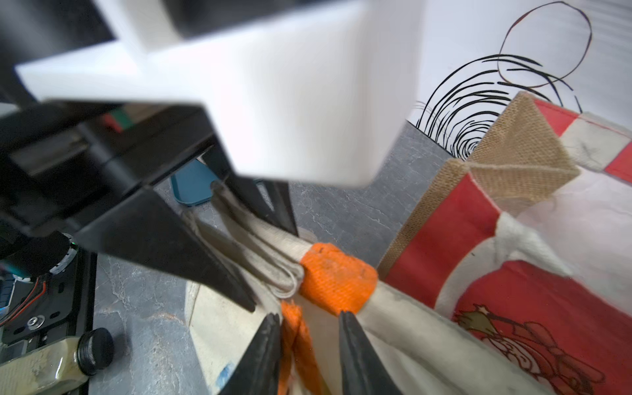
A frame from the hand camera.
**What depth would a depth sensor at the camera report for the orange strap at (293, 337)? (in inches) Number only.**
3.5

**Quick one: lateral offset from the jaws to the orange strap at (293, 337)? (in inches) Number only. Use signs: + is right.**
-0.3

